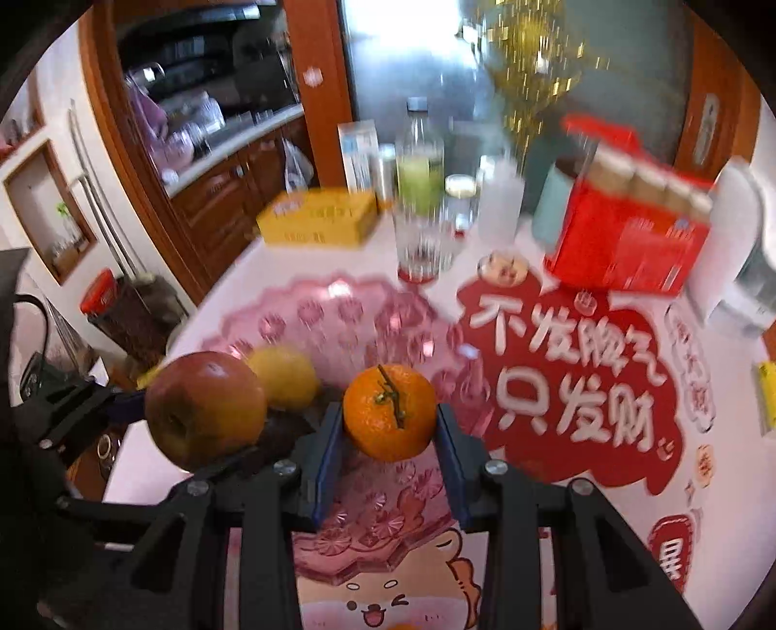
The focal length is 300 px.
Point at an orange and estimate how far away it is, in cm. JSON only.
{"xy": [389, 432], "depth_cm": 10.1}
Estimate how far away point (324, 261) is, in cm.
42.4
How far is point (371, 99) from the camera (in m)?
0.40
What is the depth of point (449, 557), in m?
0.19
